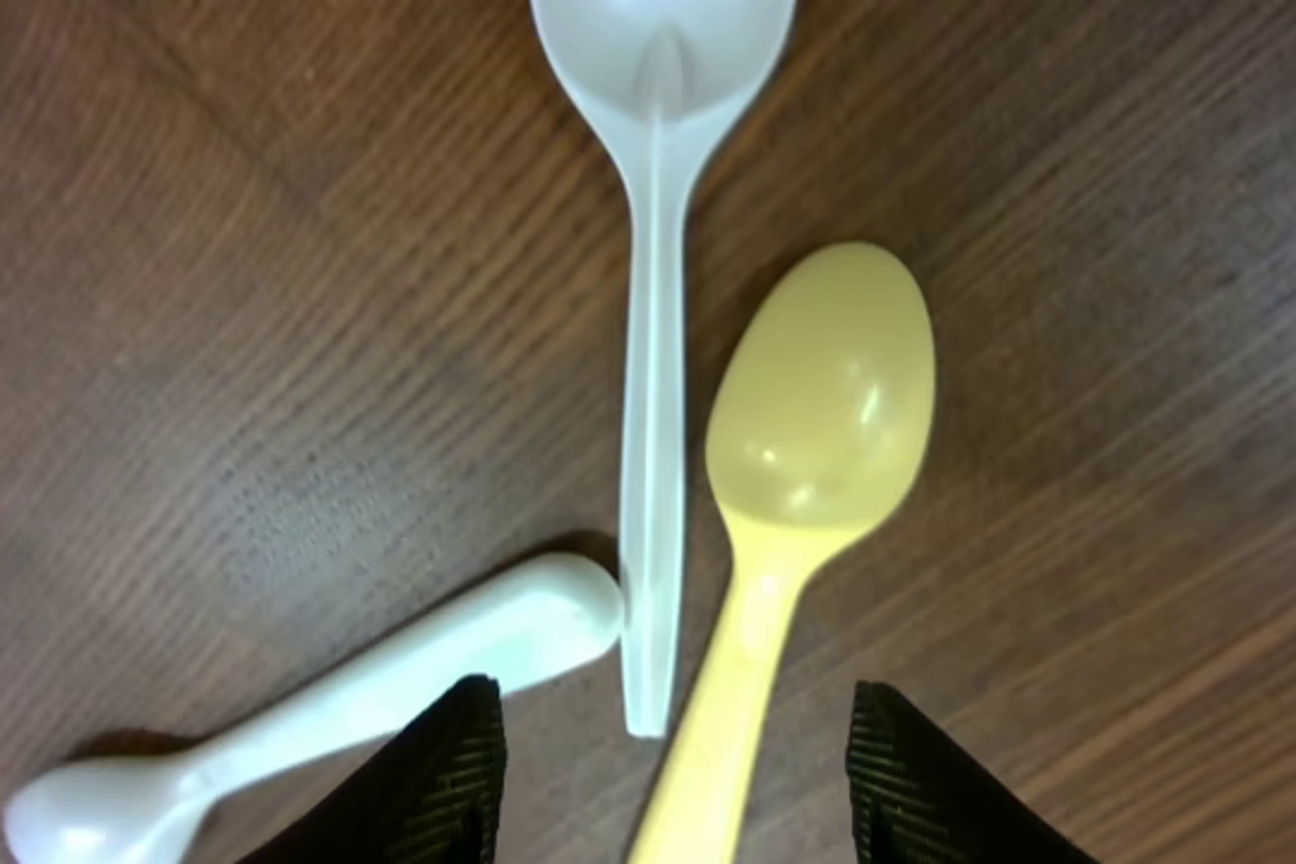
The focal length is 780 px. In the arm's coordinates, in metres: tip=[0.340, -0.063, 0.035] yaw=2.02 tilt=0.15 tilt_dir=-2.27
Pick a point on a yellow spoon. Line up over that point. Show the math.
Yellow spoon: pixel (822, 406)
Going straight down, the gripper lands at: (690, 552)
Gap right in the picture ≈ 0.020 m
Gap up in the picture ≈ 0.030 m
Picture right, in the arm's axes = (cos(yaw), sin(yaw)) = (cos(2.02), sin(2.02)) = (-0.434, 0.901)
Picture up, in the arm's axes = (-sin(yaw), cos(yaw)) = (-0.901, -0.434)
Move = gap right * picture right + gap up * picture up = 0.020 * (-0.434, 0.901) + 0.030 * (-0.901, -0.434) = (-0.036, 0.005) m
Target = tip + move = (0.340, -0.063) + (-0.036, 0.005) = (0.304, -0.058) m
Distance to move = sqrt((-0.036)^2 + 0.005^2) = 0.036 m
Lined up before moving (within 0.02 m)? 0.036 >= 0.02, so no
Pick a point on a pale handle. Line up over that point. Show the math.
Pale handle: pixel (726, 709)
Going straight down, the gripper lands at: (690, 552)
Gap right in the picture ≈ 0.008 m
Gap up in the picture ≈ -0.030 m
Picture right, in the arm's axes = (cos(yaw), sin(yaw)) = (cos(2.02), sin(2.02)) = (-0.434, 0.901)
Picture up, in the arm's axes = (-sin(yaw), cos(yaw)) = (-0.901, -0.434)
Move = gap right * picture right + gap up * picture up = 0.008 * (-0.434, 0.901) + (-0.030) * (-0.901, -0.434) = (0.024, 0.020) m
Target = tip + move = (0.340, -0.063) + (0.024, 0.020) = (0.364, -0.043) m
Distance to move = sqrt(0.024^2 + 0.020^2) = 0.031 m
Lined up before moving (within 0.02 m)? 0.031 >= 0.02, so no
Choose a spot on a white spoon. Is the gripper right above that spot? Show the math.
White spoon: pixel (663, 61)
Going straight down, the gripper lands at: (690, 552)
Gap right in the picture ≈ -0.004 m
Gap up in the picture ≈ 0.079 m
Picture right, in the arm's axes = (cos(yaw), sin(yaw)) = (cos(2.02), sin(2.02)) = (-0.434, 0.901)
Picture up, in the arm's axes = (-sin(yaw), cos(yaw)) = (-0.901, -0.434)
Move = gap right * picture right + gap up * picture up = -0.004 * (-0.434, 0.901) + 0.079 * (-0.901, -0.434) = (-0.069, -0.038) m
Target = tip + move = (0.340, -0.063) + (-0.069, -0.038) = (0.271, -0.101) m
Distance to move = sqrt((-0.069)^2 + (-0.038)^2) = 0.079 m
Lined up (within 0.02 m)? 0.079 >= 0.02, so no
